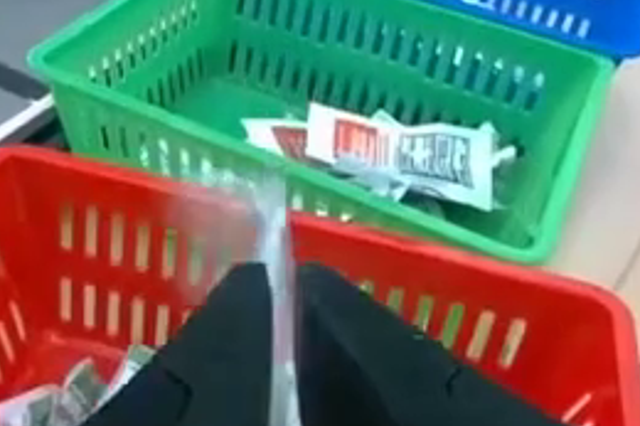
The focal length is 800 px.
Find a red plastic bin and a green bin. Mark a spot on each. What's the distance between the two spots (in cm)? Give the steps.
Red plastic bin: pixel (62, 267), depth ≈ 21.1 cm
Green bin: pixel (242, 35), depth ≈ 31.5 cm
Offset in the image plane ≈ 9.3 cm
Depth offset = 31.5 − 21.1 = 10.4 cm
Total distance = √(offset in the image plane² + depth offset²) = √(9.3² + 10.4²) = 14.0 cm
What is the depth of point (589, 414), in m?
0.160
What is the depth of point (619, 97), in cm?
33.9
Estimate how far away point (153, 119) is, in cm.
21.4
